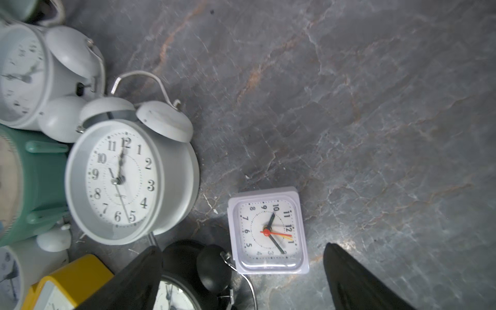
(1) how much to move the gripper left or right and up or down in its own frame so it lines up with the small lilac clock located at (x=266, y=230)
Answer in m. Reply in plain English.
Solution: Aligning the claw with the small lilac clock located at (x=266, y=230) in the end effector's frame takes 0.019 m right and 0.027 m down.
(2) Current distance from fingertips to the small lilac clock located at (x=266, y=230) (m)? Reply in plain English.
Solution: Measured from the fingertips, the small lilac clock located at (x=266, y=230) is 0.050 m away.
